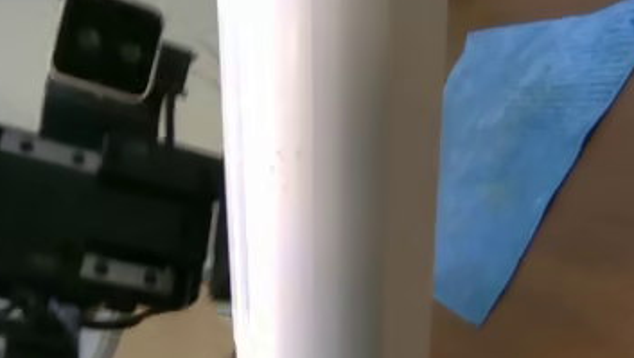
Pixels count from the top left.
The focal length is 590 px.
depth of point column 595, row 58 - 51.1 centimeters
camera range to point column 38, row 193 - 22.9 centimeters
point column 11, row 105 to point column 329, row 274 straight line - 176.6 centimeters
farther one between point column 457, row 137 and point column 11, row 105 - point column 11, row 105
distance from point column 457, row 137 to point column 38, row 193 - 50.0 centimeters
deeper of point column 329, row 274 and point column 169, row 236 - point column 169, row 236
